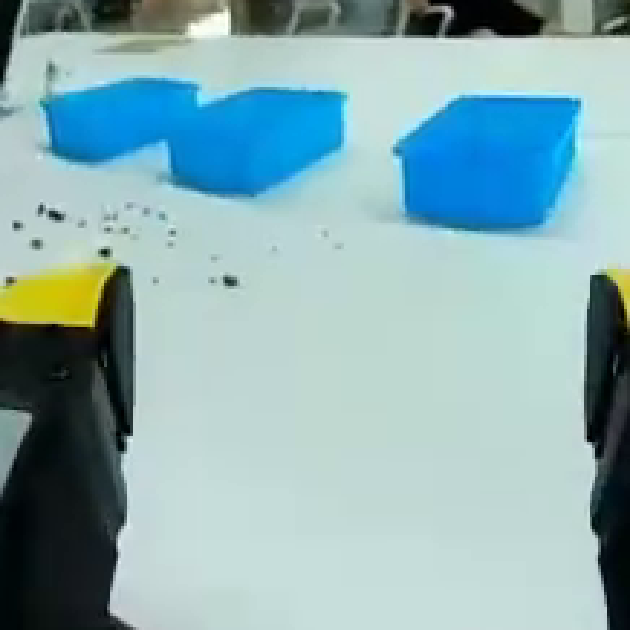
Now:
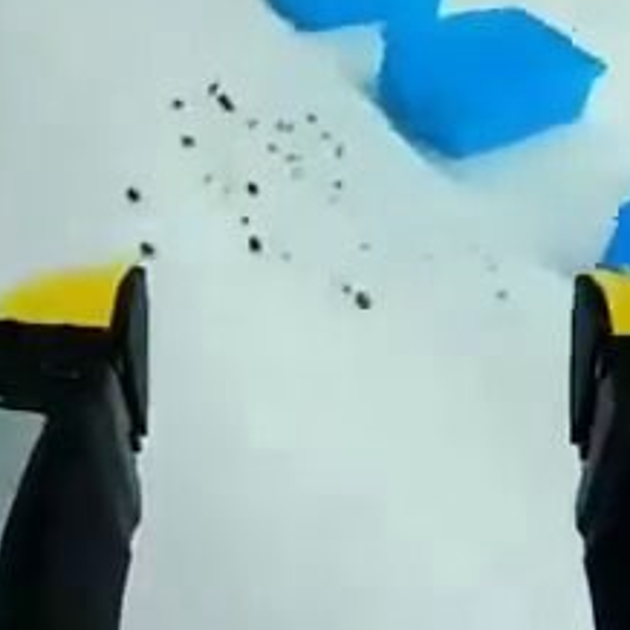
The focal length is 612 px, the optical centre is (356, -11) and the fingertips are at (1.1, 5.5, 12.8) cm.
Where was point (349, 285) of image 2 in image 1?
[213, 277]
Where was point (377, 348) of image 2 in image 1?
[258, 306]
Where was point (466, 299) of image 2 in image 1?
[314, 260]
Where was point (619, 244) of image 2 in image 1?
[407, 172]
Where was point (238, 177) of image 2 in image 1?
[90, 250]
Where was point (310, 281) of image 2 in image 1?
[180, 289]
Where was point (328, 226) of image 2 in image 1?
[177, 257]
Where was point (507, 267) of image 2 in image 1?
[336, 230]
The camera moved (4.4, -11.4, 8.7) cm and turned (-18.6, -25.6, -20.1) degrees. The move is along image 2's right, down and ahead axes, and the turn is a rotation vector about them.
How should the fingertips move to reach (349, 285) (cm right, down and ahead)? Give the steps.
Same point in image 1: (213, 277)
Lens distortion: large, but it mostly cancels out here
With the camera's turn undone = (213, 277) rotated by (18.6, 25.6, 20.1) degrees = (440, 44)
Parallax in y = 44 - 285 = -241 px
Pixels from centre = 44 - (-11) = 55 px
Depth = (focal length * move down - pixels from centre * move ahead) / parallax = (612 * (-11.4) - 55 * 8.7) / (-241) = (-6976.8 - 478.5) / (-241) = -7455.3 / (-241) = 30.9 cm
Right of the camera ≈ -0.4 cm
Down from the camera ≈ 16.3 cm
Offset = (right, down, depth) - fingertips = (-0.4, 16.3, 30.9) - (1.1, 5.5, 12.8) = (-1.5, 10.8, 18.1) cm
Between the fingers? no
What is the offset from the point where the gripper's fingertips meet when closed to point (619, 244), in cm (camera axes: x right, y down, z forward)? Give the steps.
Same point in image 1: (407, 172)
Lens distortion: too large to triangulate
Depth by eye ≈ 31.6 cm
Right of the camera ≈ 15.6 cm
Down from the camera ≈ 15.1 cm
Offset = (right, down, depth) - fingertips = (15.6, 15.1, 31.6) - (1.1, 5.5, 12.8) = (14.5, 9.6, 18.8) cm
Between the fingers? no
